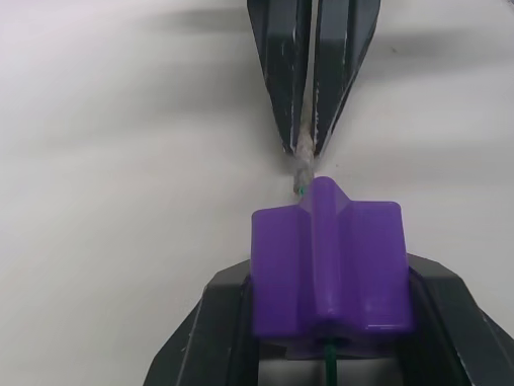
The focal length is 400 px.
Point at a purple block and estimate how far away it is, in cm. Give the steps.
Position in the image: (331, 265)
Opposite edges: (326, 177), (333, 337)
Size in the image = sqrt((333 - 326)^2 + (337 - 177)^2) = 160 px
Actual size ≈ 3.1 cm
Distance = focal length * actual size / size in the image = 400 * 3.1 / 160 = 7.8 cm
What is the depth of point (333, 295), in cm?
6.9
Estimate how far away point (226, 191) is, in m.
0.12
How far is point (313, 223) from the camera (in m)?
0.08
